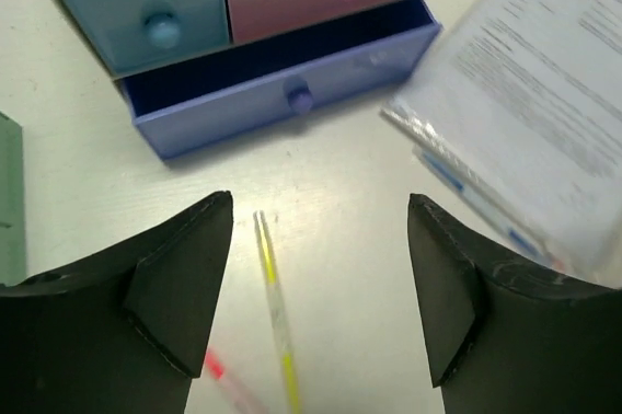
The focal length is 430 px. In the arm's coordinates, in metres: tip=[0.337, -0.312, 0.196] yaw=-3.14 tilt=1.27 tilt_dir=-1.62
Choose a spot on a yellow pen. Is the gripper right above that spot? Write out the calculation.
Yellow pen: pixel (279, 323)
Where the gripper would land: (281, 269)
Gap right in the image ≈ 0.000 m
Gap up in the image ≈ -0.037 m
Image right, in the arm's axes = (cos(yaw), sin(yaw)) = (cos(-3.14), sin(-3.14)) = (-1.000, -0.002)
Image up, in the arm's axes = (-sin(yaw), cos(yaw)) = (0.002, -1.000)
Move = gap right · image right + gap up · image up = 0.000 · (-1.000, -0.002) + (-0.037) · (0.002, -1.000) = (0.000, 0.037) m
Goal = tip + move = (0.337, -0.312) + (0.000, 0.037) = (0.337, -0.275) m
Distance to move = √(0.000² + 0.037²) = 0.037 m
Lined up (within 0.02 m)? 0.037 ≥ 0.02, so no
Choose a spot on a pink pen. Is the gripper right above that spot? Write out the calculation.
Pink pen: pixel (228, 386)
Where the gripper would land: (281, 269)
Gap right in the image ≈ -0.032 m
Gap up in the image ≈ -0.077 m
Image right, in the arm's axes = (cos(yaw), sin(yaw)) = (cos(-3.14), sin(-3.14)) = (-1.000, -0.002)
Image up, in the arm's axes = (-sin(yaw), cos(yaw)) = (0.002, -1.000)
Move = gap right · image right + gap up · image up = -0.032 · (-1.000, -0.002) + (-0.077) · (0.002, -1.000) = (0.032, 0.077) m
Goal = tip + move = (0.337, -0.312) + (0.032, 0.077) = (0.369, -0.235) m
Distance to move = √(0.032² + 0.077²) = 0.083 m
Lined up (within 0.02 m)? 0.083 ≥ 0.02, so no
